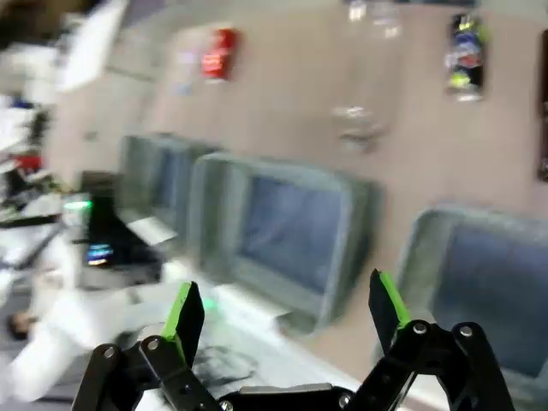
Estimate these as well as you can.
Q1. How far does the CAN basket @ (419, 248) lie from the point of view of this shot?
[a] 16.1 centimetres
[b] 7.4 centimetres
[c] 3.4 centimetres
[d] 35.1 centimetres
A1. d

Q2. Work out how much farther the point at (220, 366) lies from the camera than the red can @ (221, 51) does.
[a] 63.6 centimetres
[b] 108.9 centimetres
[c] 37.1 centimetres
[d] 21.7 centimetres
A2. d

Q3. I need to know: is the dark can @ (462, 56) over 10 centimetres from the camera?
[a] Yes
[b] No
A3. a

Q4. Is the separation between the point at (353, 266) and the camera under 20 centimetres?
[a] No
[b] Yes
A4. a

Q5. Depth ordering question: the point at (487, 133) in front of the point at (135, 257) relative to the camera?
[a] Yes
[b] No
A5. a

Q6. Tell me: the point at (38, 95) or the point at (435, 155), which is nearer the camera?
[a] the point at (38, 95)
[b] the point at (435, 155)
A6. b

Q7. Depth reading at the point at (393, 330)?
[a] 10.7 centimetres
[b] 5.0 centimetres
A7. a

